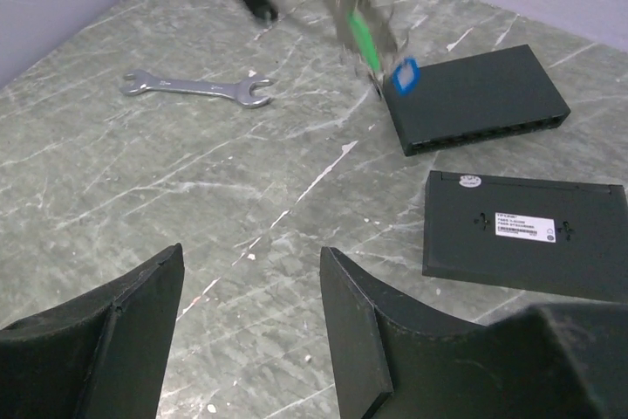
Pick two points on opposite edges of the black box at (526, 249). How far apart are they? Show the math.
Real span ≈ 10.0 cm
Edge pixels: (524, 289), (532, 180)
Apparent span = sqrt((532 - 524)^2 + (289 - 180)^2) = 109 px
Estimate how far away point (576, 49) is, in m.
0.43
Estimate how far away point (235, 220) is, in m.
0.41
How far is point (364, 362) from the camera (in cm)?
8.2
